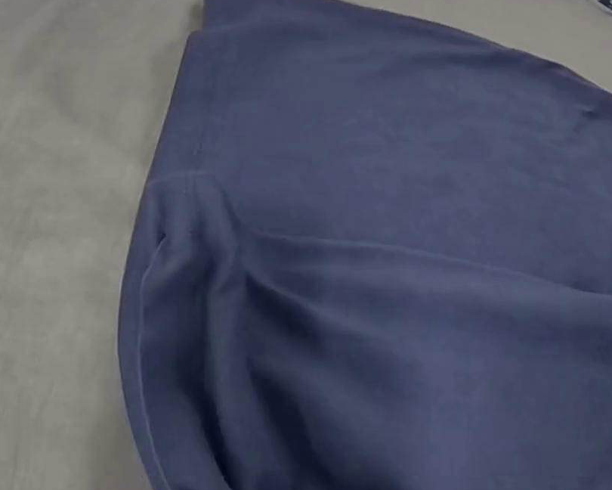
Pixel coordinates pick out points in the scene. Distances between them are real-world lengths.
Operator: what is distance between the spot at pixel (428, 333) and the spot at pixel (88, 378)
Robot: 11.9 centimetres
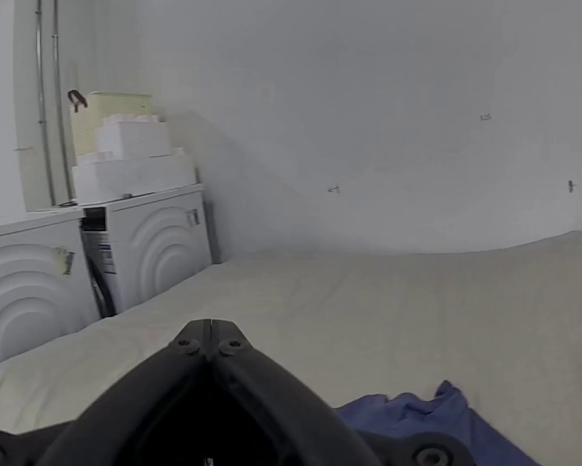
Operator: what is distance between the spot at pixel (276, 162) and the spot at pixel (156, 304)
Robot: 79.8 centimetres
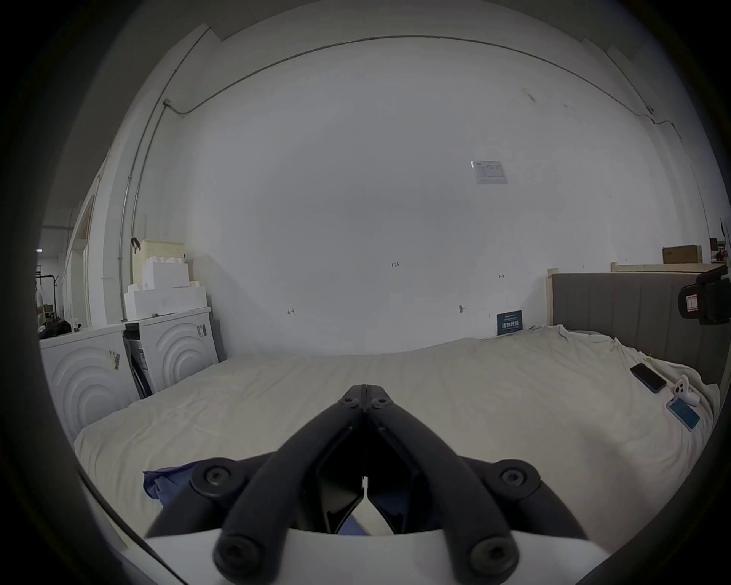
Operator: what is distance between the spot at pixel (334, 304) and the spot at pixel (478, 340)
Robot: 81.3 centimetres
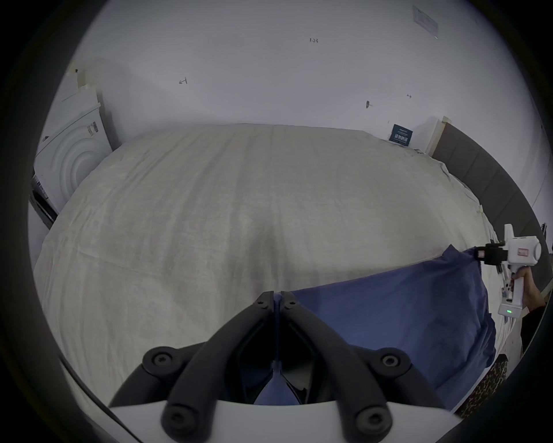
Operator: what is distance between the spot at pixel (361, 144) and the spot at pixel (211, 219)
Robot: 66.2 centimetres
